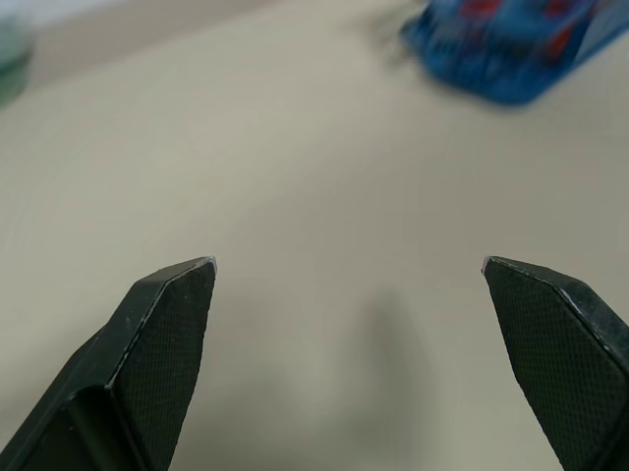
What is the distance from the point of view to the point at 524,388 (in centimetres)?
8.3

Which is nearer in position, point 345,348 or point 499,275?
point 499,275

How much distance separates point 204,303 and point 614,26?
0.307 meters

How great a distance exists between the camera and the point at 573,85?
0.234 metres

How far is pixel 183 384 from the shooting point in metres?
0.077

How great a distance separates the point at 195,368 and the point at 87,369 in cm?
2.9

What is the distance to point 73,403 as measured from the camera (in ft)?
0.178

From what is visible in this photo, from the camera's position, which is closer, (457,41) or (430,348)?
(430,348)

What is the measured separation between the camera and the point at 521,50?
0.215m

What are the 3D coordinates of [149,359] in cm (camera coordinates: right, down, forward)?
(-2.7, 2.1, 6.4)

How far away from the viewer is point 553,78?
0.747ft

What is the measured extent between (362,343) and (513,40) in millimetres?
186

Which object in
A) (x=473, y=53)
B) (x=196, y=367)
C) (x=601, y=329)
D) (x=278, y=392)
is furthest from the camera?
(x=473, y=53)

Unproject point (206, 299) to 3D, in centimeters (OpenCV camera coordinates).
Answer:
(-2.6, 1.6, 9.4)

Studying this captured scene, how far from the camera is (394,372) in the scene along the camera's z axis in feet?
0.414

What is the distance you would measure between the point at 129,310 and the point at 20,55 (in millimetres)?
447

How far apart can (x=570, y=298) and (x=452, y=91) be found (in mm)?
209

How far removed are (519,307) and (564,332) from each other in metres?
0.016

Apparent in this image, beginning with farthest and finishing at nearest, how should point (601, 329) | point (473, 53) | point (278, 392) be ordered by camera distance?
point (473, 53) > point (278, 392) > point (601, 329)

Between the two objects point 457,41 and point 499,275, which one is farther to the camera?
point 457,41

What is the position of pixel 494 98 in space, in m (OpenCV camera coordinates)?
(0.108, -0.082, 0.232)

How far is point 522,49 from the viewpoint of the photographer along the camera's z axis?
8.45 inches

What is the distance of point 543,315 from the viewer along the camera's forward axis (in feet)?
0.249
